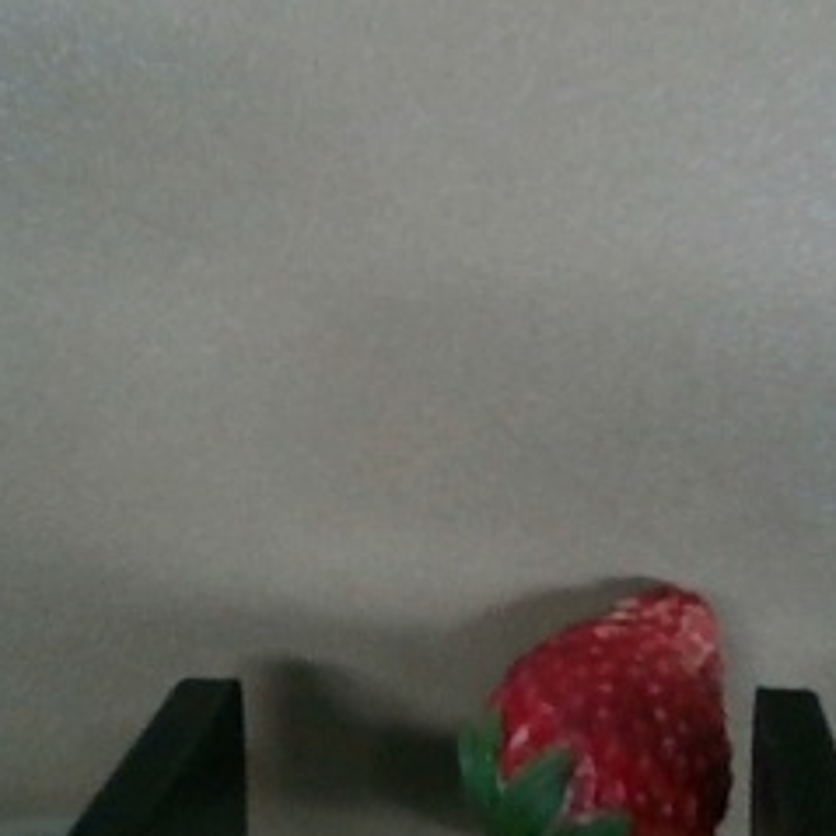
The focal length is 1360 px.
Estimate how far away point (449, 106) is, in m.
0.158
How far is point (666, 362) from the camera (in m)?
0.164
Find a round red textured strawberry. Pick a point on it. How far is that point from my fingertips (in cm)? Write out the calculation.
Where the fingertips would meet: at (496, 800), depth ≈ 16.4 cm
Round red textured strawberry: at (596, 760), depth ≈ 14.4 cm
Ahead = object depth − fingertip depth = 14.4 − 16.4 = -2.0 cm
Right of the fingertips ≈ 1.2 cm
Down from the fingertips ≈ -1.2 cm
Straight-line distance = √(ahead² + right² + down²) = √((-2.0)² + 1.2² + (-1.2)²) = 2.6 cm
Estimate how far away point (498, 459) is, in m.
0.163
